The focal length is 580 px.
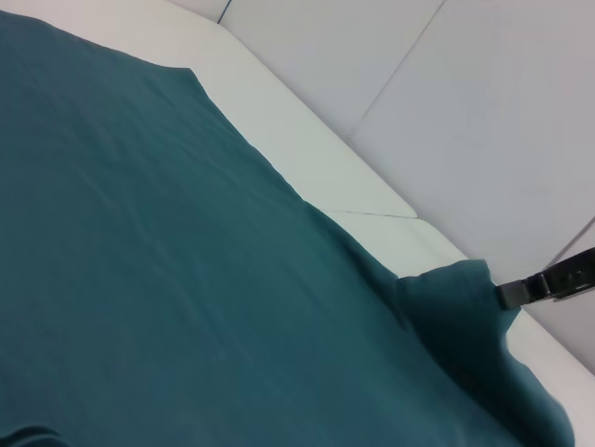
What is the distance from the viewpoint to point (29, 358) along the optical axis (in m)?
0.28

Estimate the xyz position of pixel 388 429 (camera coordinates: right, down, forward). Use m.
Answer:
(0.064, 0.144, 0.409)

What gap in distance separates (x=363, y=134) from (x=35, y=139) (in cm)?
63.6

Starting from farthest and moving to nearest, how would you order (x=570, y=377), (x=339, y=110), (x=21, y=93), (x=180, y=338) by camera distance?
1. (x=339, y=110)
2. (x=570, y=377)
3. (x=21, y=93)
4. (x=180, y=338)

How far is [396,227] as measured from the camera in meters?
0.80

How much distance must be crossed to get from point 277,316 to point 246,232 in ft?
0.35

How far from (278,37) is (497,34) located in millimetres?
406

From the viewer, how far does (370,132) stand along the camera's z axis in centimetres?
98.3

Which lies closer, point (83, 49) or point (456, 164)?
point (83, 49)

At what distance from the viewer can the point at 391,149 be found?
0.96m

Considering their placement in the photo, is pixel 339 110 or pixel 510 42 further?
pixel 339 110

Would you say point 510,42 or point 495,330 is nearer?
point 495,330

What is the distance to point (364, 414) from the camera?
16.00 inches

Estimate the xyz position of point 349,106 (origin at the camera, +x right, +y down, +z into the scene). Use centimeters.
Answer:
(9.0, -20.1, 100.7)

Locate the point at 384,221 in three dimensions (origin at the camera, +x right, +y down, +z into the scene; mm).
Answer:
(117, -3, 786)

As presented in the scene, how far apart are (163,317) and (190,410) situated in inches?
2.70

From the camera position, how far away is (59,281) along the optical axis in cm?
33.7

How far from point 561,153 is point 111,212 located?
636 millimetres

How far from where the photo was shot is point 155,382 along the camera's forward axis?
31.7 centimetres

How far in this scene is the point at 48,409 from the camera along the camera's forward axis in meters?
0.27

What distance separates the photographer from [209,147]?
2.050 feet

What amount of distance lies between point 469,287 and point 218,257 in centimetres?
22.8

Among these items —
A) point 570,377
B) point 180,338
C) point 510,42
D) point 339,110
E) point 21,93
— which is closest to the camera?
point 180,338
